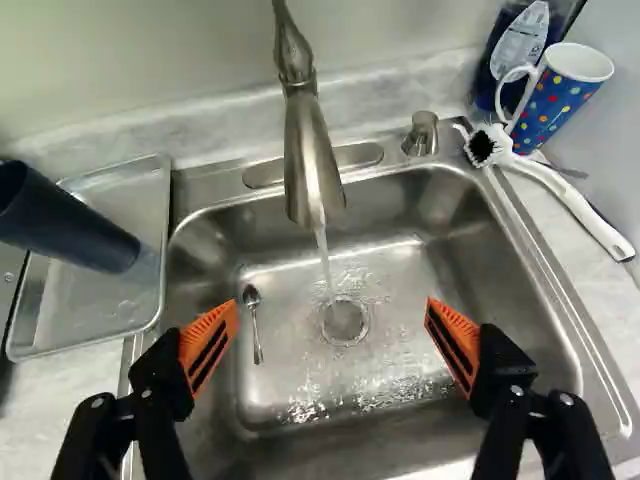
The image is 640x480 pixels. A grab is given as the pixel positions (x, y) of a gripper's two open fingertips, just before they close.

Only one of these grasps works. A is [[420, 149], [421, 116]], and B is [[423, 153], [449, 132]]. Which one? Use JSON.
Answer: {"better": "A", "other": "slips"}

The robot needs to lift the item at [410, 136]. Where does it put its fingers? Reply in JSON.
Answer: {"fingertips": [[403, 125], [440, 142]]}

